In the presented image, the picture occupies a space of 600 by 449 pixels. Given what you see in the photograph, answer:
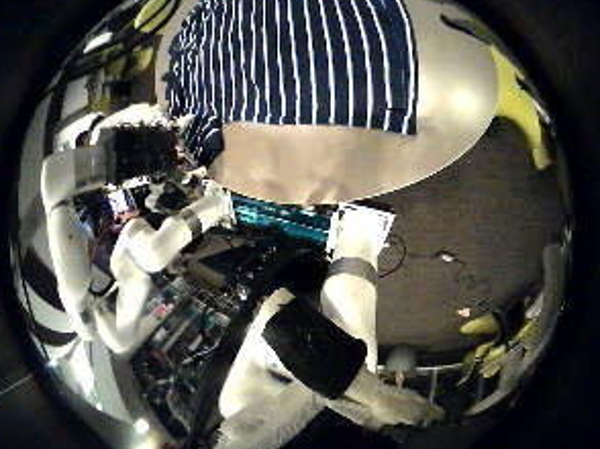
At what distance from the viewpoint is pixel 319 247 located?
0.446 m

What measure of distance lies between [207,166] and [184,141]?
106mm

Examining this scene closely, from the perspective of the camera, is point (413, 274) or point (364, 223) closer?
point (364, 223)

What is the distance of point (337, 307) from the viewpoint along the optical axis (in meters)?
0.197

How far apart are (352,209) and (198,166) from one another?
0.422 metres

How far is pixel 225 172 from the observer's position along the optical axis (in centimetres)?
35.3

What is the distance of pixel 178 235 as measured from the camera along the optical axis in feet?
1.091

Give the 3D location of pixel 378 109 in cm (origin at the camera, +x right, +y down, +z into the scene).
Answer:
(11.6, -16.7, 17.6)

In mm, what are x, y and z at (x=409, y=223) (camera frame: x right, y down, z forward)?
(774, -9, 959)

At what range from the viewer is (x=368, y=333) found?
15.4 centimetres

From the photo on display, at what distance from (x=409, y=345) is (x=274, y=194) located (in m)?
3.065

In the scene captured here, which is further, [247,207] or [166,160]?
[247,207]

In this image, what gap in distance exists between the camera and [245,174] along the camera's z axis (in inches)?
13.13

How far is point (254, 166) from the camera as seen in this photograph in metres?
0.315

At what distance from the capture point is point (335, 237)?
394 mm

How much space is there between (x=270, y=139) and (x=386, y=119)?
0.205 m

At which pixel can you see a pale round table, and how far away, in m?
[307, 160], 0.269 m

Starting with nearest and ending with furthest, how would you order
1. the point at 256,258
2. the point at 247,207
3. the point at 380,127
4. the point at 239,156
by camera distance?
the point at 380,127 < the point at 239,156 < the point at 256,258 < the point at 247,207

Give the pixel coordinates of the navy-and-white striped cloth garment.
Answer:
[298,52]
